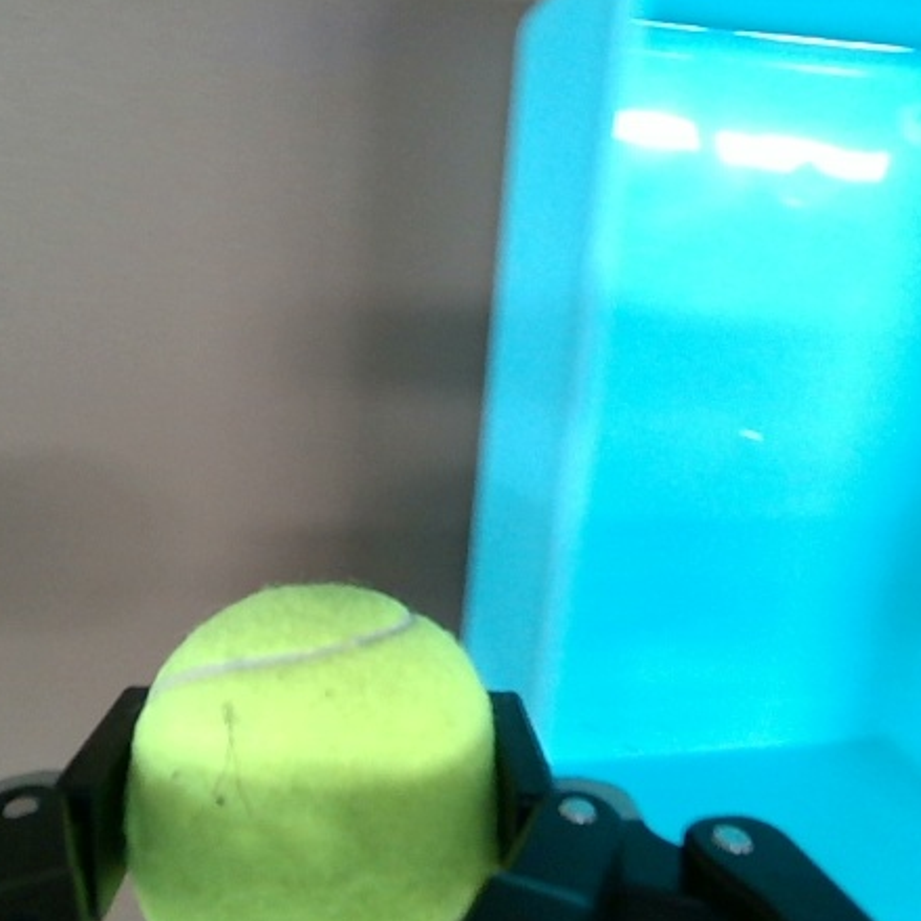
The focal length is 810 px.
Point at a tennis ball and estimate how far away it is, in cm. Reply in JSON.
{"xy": [313, 781], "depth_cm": 12.0}
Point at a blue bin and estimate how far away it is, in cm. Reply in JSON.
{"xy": [760, 567], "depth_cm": 33.2}
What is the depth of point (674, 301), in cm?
29.2
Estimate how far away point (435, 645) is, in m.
0.14
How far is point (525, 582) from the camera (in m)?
0.25
